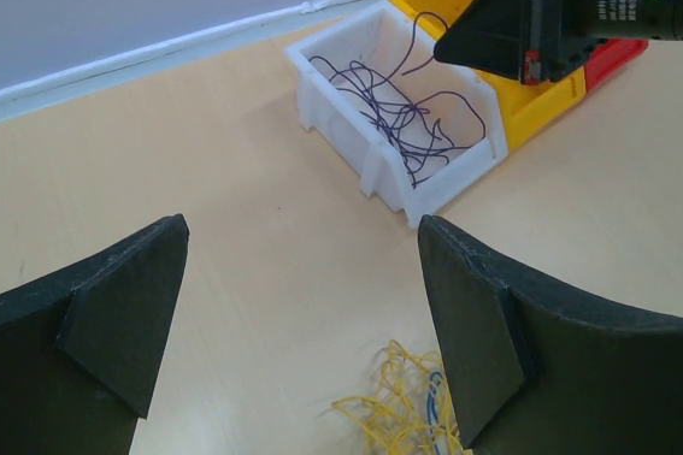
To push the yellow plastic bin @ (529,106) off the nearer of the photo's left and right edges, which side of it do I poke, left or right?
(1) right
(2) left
2
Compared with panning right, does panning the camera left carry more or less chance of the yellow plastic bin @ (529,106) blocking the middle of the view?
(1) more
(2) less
2
